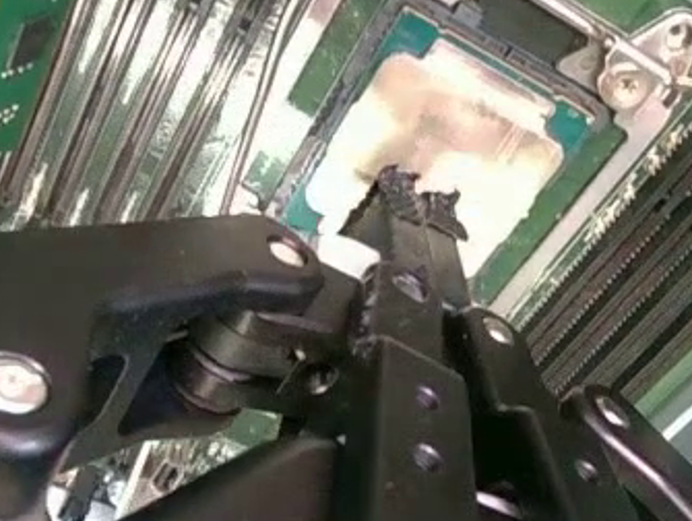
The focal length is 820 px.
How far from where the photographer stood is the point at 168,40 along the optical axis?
162 millimetres

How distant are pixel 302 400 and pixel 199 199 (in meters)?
0.085

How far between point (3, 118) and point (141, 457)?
10.8 cm

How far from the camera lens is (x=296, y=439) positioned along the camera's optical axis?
8.5 centimetres

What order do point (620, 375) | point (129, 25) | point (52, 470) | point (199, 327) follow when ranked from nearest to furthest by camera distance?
point (52, 470) → point (199, 327) → point (129, 25) → point (620, 375)

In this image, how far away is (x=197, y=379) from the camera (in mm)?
107

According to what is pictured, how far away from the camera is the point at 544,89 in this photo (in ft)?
0.537

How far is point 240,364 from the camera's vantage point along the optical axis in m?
0.107

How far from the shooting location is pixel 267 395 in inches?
4.32

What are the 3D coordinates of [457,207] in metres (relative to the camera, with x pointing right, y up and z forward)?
(0.023, 0.011, 0.172)

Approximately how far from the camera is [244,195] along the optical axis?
0.181m

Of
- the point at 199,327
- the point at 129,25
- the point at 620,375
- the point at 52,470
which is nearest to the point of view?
the point at 52,470

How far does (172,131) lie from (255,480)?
0.365 ft

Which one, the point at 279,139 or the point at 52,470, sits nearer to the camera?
the point at 52,470

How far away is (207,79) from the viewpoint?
0.166m

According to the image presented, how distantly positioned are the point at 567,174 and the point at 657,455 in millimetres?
78

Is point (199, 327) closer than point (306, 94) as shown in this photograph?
Yes

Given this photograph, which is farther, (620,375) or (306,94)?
(620,375)

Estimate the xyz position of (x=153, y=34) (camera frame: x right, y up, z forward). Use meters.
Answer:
(-0.038, 0.044, 0.161)

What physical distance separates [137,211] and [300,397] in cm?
8.9

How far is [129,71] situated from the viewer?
166mm

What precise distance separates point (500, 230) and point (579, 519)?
0.097 meters

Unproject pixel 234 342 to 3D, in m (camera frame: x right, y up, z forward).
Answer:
(-0.014, -0.011, 0.105)
